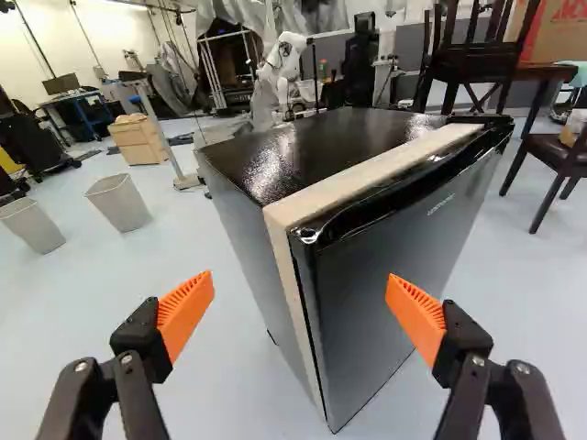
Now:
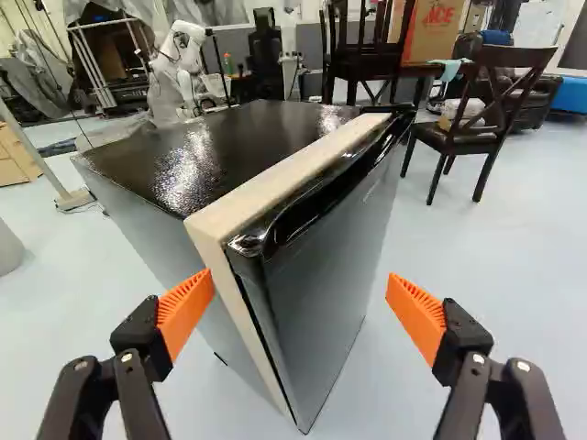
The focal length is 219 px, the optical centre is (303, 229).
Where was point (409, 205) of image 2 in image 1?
[505, 230]
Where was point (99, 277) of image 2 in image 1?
[194, 245]
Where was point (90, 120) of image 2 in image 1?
[206, 118]
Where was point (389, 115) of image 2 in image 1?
[481, 126]
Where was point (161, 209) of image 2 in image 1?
[248, 197]
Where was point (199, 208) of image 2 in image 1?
[275, 200]
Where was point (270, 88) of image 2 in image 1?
[359, 91]
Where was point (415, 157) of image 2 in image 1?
[524, 173]
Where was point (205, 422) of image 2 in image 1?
[249, 386]
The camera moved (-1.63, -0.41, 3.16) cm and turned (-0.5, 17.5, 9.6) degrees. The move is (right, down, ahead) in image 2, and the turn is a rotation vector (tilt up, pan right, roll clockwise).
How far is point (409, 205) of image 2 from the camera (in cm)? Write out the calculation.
Same point in image 1: (505, 230)
Lens distortion: small
Corrected for the turn = (505, 230) rotated by (0.5, -17.5, -9.6) degrees = (404, 206)
Parallax in x = 404 - 409 = -5 px, too small to triangulate
Depth by eye ≈ 158.8 cm
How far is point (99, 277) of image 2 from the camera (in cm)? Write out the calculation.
Same point in image 1: (194, 245)
Lens distortion: small
Corrected for the turn = (194, 245) rotated by (0.5, -17.5, -9.6) degrees = (98, 275)
Parallax in y = 275 - 277 = -2 px, too small to triangulate
Depth by eye ≈ 122.6 cm
